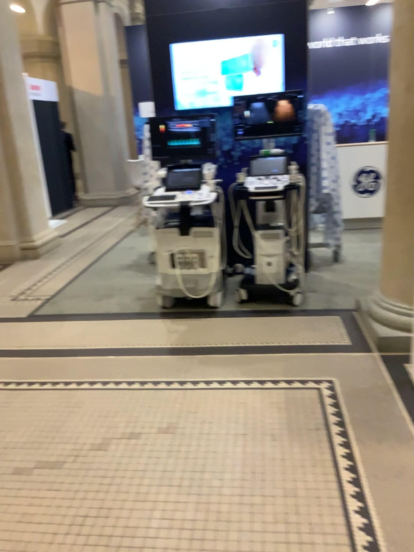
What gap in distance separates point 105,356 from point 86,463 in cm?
108

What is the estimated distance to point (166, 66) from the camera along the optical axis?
4.12 meters

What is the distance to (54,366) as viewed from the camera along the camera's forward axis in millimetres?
3068

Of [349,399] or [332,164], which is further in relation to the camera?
[332,164]

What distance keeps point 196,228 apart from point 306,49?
5.92 feet

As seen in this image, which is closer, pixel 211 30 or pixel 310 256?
pixel 211 30

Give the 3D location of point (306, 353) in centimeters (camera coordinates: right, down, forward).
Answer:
(65, 54, 300)

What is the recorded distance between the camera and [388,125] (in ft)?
9.04

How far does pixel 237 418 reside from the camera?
2.40 meters

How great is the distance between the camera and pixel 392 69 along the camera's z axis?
266 centimetres

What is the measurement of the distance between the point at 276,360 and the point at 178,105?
8.17 ft

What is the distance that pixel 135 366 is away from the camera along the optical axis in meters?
3.00

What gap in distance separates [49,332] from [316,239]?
107 inches

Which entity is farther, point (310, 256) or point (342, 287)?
point (310, 256)

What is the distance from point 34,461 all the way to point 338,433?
145cm

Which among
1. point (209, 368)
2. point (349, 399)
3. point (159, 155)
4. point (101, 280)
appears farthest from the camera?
point (101, 280)

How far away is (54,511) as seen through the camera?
188 centimetres

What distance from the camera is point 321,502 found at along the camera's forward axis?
183 cm

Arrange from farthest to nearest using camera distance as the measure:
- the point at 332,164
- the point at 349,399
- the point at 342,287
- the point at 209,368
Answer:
the point at 332,164
the point at 342,287
the point at 209,368
the point at 349,399

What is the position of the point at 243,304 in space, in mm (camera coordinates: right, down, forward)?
(311, 282, 3828)

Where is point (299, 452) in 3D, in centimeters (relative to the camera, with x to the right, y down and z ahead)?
(43, 84, 212)

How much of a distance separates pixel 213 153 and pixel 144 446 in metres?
2.41

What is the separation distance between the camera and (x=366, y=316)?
11.0ft
